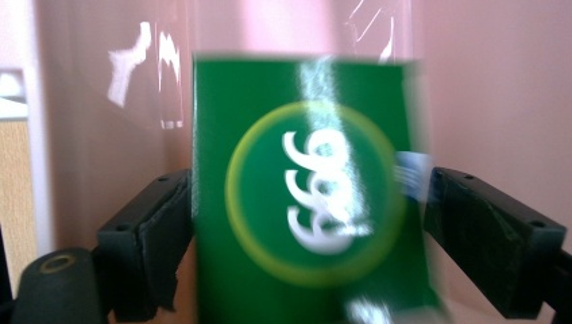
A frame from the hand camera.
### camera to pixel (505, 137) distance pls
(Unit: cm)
Somewhere near 20.0 cm.

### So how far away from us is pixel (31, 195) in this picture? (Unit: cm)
That's 17.4 cm.

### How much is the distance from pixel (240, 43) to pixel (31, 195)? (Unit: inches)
I get 6.2 in.

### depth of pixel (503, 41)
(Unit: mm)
Its depth is about 201 mm.

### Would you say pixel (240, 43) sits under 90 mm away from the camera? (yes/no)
No

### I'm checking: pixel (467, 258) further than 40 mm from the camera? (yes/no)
Yes

